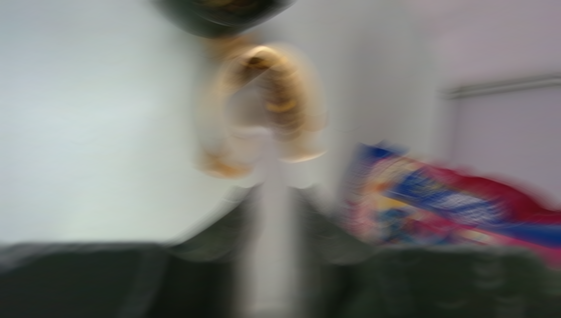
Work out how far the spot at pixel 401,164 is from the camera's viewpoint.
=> Approximately 16.8 in.
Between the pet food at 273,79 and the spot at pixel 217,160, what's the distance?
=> About 4.3 in.
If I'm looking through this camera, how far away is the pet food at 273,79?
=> It's 12.5 in away.
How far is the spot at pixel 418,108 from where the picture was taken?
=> Around 28.1 in.
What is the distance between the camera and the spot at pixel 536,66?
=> 29.8 in from the camera.
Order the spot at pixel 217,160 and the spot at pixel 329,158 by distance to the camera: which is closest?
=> The spot at pixel 217,160.
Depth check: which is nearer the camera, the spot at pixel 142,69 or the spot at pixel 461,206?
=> The spot at pixel 142,69.
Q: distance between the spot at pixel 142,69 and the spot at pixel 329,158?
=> That's roughly 11.7 in.
